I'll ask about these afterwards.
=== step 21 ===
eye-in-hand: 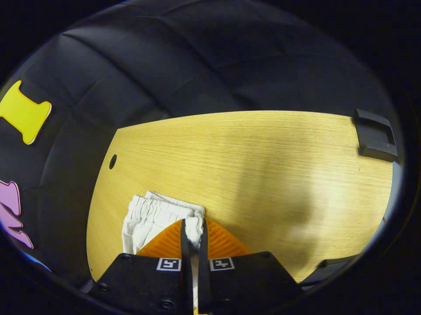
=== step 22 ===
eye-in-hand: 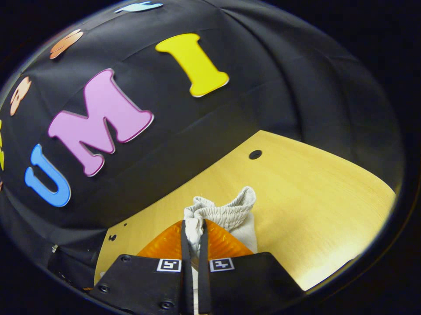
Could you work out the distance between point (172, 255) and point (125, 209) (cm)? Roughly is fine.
About 60 centimeters.

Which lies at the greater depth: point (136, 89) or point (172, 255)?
Point (136, 89).

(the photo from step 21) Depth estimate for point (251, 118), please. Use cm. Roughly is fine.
About 18 centimeters.

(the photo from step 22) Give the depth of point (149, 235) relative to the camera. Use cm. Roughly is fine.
About 40 centimeters.

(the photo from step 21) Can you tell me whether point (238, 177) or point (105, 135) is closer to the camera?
Point (238, 177).

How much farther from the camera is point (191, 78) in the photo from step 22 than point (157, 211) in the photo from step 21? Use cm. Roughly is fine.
24 centimeters.

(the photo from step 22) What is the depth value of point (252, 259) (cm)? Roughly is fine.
About 6 centimeters.

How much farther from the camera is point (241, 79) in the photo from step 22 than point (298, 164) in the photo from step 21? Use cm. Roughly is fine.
35 centimeters.

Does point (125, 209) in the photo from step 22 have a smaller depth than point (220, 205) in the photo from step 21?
No.

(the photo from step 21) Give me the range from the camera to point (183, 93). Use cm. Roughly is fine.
About 50 centimeters.

